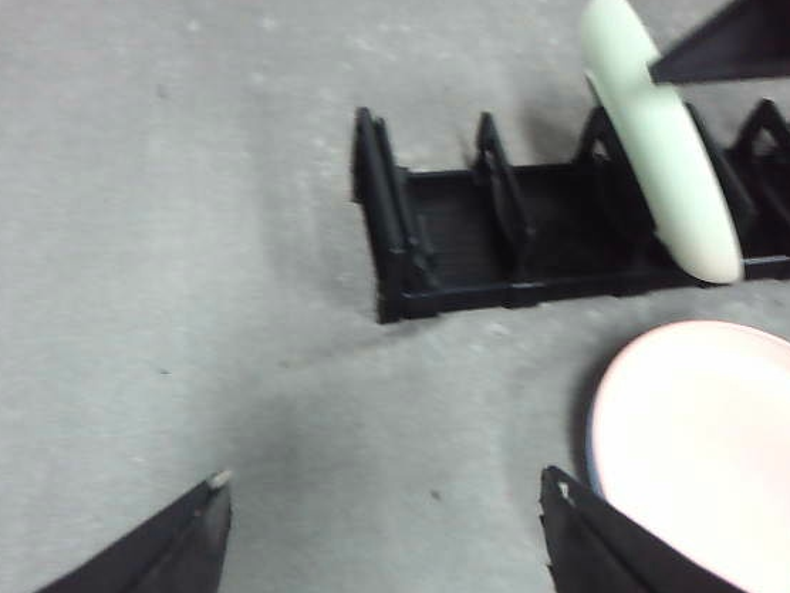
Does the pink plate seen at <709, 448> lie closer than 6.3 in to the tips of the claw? no
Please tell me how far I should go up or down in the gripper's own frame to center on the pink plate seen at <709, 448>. down by 5.4 in
